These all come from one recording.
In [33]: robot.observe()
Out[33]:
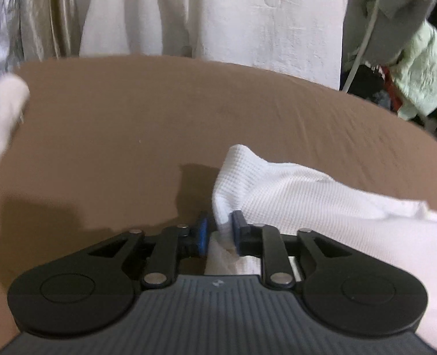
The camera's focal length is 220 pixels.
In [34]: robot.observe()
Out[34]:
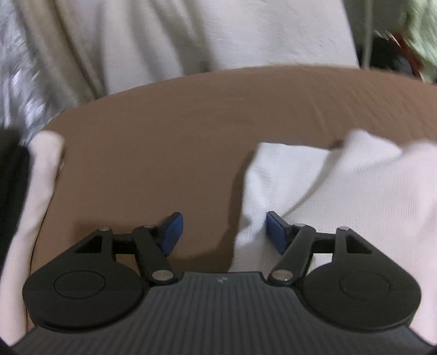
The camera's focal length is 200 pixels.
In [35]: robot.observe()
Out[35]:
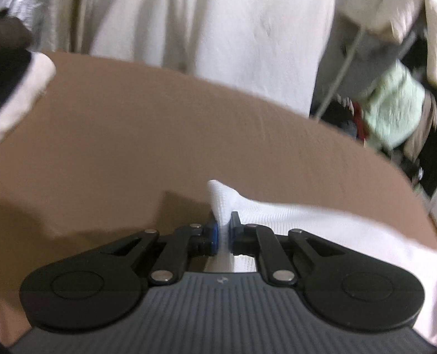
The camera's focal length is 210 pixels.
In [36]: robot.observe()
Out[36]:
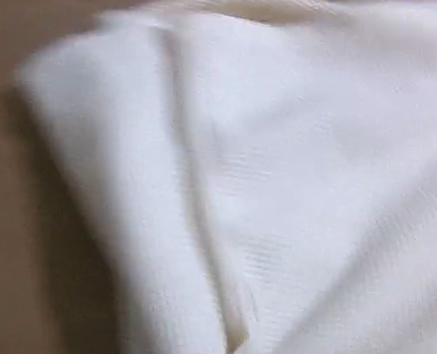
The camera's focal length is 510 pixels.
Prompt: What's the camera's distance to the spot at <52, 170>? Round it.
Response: 23 centimetres

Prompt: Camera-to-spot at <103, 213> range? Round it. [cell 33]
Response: 17 centimetres

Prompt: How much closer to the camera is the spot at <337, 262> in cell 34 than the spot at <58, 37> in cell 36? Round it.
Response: 23 centimetres

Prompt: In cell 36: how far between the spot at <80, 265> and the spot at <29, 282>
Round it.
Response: 2 centimetres

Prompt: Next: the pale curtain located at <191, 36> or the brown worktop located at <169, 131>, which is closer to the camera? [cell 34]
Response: the brown worktop

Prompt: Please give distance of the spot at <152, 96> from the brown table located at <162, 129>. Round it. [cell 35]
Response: 10 centimetres

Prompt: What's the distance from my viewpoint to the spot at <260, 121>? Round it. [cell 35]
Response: 37 centimetres

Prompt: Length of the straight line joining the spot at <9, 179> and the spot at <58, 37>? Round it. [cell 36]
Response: 12 centimetres

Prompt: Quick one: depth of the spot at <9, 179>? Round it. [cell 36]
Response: 22 centimetres

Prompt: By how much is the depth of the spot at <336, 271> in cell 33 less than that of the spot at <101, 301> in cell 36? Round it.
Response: 13 centimetres

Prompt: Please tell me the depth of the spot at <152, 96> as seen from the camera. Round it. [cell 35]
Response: 32 centimetres

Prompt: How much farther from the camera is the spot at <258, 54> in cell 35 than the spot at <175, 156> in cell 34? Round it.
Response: 29 centimetres

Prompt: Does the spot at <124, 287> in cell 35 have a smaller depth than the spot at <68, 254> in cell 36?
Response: yep

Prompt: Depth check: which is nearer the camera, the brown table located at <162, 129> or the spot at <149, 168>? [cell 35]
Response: the spot at <149, 168>

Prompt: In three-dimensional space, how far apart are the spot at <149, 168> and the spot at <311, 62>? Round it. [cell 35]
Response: 64 centimetres

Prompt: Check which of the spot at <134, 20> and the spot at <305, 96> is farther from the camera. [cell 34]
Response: the spot at <134, 20>

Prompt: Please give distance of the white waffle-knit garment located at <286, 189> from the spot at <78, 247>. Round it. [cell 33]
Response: 19 centimetres

